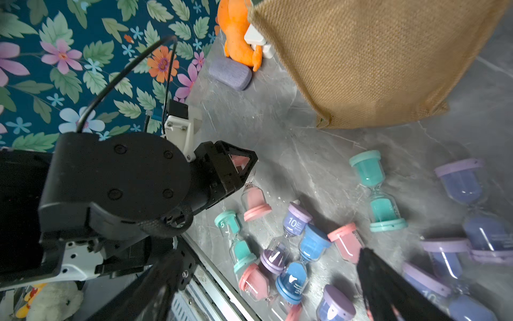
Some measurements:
<question>What's the distance from the claw tips to the teal hourglass at pixel <377, 191>?
(A) 607 millimetres (B) 374 millimetres (C) 230 millimetres</question>
<answer>(C) 230 millimetres</answer>
